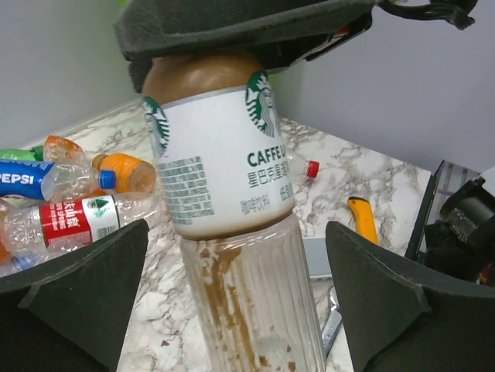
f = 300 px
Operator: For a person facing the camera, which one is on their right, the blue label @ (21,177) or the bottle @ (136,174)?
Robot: the blue label
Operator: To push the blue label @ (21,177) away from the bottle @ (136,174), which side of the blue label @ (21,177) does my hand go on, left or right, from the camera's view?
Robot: right
